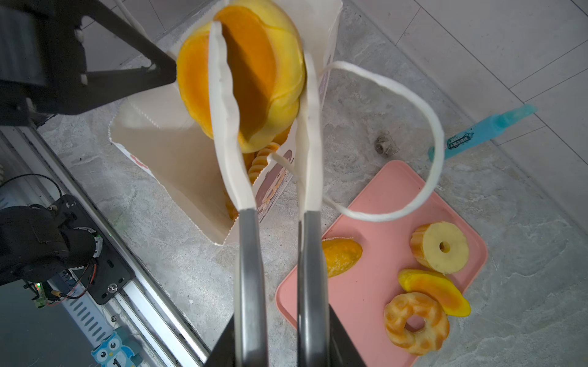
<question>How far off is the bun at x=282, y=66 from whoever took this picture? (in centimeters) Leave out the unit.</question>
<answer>9.3</answer>
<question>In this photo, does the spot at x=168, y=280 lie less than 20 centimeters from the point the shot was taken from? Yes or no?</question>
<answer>no</answer>
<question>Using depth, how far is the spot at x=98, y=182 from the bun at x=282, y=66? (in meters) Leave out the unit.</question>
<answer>0.484</answer>
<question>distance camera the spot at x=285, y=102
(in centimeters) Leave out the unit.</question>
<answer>9.8</answer>
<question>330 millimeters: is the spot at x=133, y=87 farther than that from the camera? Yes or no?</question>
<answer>no</answer>
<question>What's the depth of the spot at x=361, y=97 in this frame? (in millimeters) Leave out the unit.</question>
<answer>467</answer>
